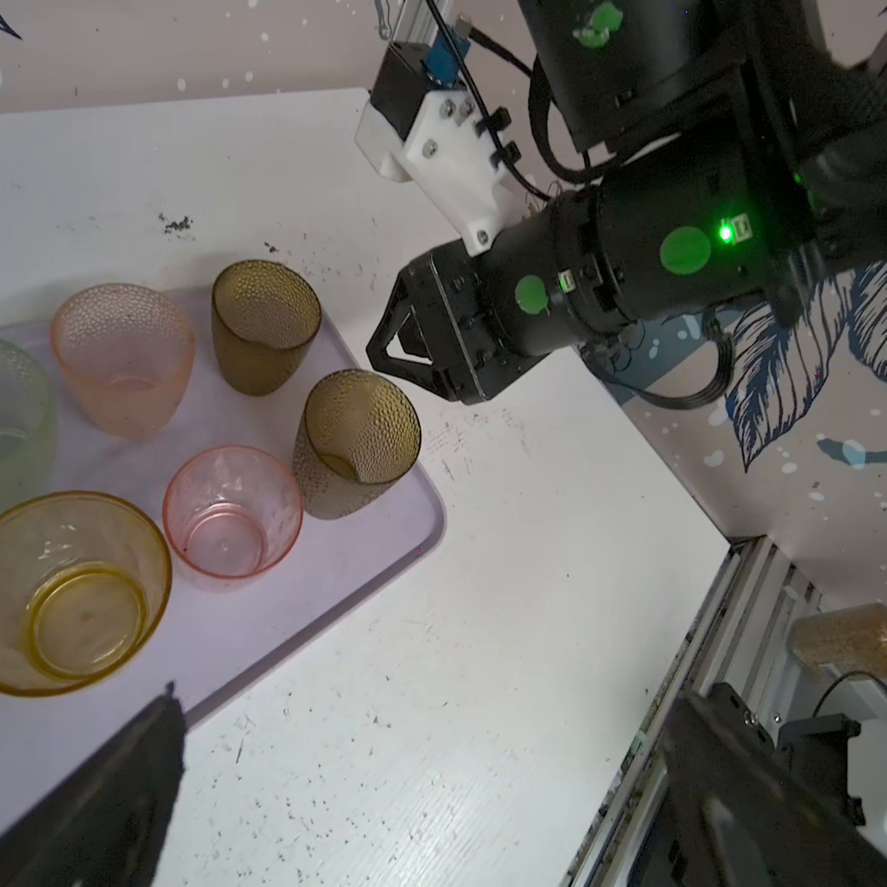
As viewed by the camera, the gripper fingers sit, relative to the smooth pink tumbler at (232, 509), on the right.
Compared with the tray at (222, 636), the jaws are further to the right in the image.
